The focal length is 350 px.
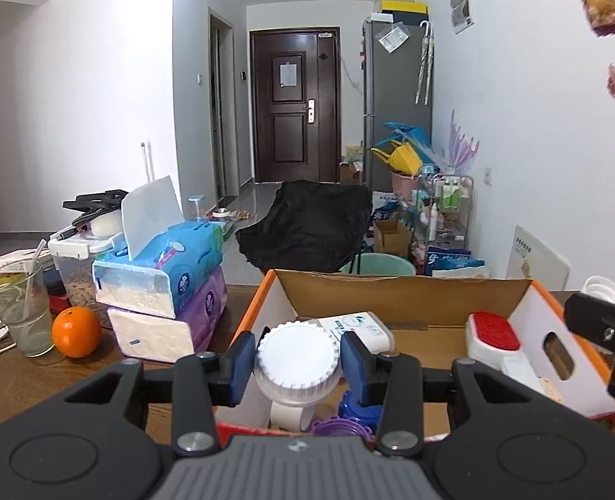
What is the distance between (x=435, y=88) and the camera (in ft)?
8.239

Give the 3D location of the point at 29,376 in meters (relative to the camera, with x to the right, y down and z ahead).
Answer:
(-0.336, 0.152, 0.303)

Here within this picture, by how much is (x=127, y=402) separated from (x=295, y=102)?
15.581ft

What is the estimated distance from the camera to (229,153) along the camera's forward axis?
12.542 ft

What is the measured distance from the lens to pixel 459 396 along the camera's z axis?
0.262ft

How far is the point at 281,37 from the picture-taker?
402.5 cm

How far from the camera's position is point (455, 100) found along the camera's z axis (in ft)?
6.808

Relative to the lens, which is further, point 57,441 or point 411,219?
point 411,219

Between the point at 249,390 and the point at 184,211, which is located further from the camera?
the point at 184,211

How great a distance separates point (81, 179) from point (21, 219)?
1.141 m

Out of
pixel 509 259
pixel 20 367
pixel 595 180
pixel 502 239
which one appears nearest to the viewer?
pixel 20 367

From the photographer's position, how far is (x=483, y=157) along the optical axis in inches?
66.12

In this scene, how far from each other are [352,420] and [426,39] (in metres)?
3.009

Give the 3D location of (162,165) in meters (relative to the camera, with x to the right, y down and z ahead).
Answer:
(-1.140, -0.674, 2.536)

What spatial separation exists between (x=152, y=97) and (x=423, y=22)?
7.521ft

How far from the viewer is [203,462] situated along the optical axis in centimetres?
5.1

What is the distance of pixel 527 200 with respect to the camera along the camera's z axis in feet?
4.013

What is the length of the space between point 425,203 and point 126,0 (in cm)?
278.0

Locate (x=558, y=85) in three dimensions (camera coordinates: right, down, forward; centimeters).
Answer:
(89.4, -58.4, 89.9)

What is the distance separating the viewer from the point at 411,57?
2.492 metres

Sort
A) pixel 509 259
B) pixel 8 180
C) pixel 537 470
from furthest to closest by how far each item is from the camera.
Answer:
pixel 8 180 > pixel 509 259 > pixel 537 470

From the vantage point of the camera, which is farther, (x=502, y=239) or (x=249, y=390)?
(x=502, y=239)

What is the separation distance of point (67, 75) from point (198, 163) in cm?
153.4
